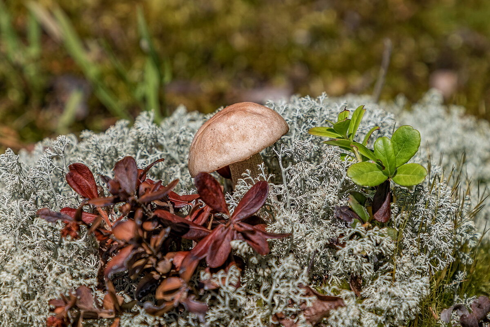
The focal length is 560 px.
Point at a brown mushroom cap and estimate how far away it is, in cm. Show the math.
Location: (234, 136)
Edges: (188, 159), (279, 115)
Apparent size = sqrt((279 - 188)**2 + (159 - 115)**2) = 101 px
True size ~ 4.0 cm
Depth = focal length * true size / apparent size = 560 * 4.0 / 101 = 22.2 cm
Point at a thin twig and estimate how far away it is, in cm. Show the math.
Location: (382, 70)
Edges: (375, 102), (390, 39)
Apparent size = sqrt((390 - 375)**2 + (102 - 39)**2) = 65 px
True size ~ 4.2 cm
Depth = focal length * true size / apparent size = 560 * 4.2 / 65 = 36.2 cm
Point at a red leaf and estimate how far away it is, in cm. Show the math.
Location: (181, 225)
Edges: (154, 213), (205, 236)
Apparent size = sqrt((205 - 154)**2 + (236 - 213)**2) = 56 px
True size ~ 2.1 cm
Depth = focal length * true size / apparent size = 560 * 2.1 / 56 = 21.0 cm
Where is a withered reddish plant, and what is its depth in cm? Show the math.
Location: (229, 226)
Edges: (188, 279), (260, 181)
Apparent size = sqrt((260 - 188)**2 + (279 - 181)**2) = 122 px
True size ~ 4.6 cm
Depth = focal length * true size / apparent size = 560 * 4.6 / 122 = 21.1 cm
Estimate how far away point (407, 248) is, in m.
0.229
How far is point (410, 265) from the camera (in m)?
0.219
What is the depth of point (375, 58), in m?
0.535
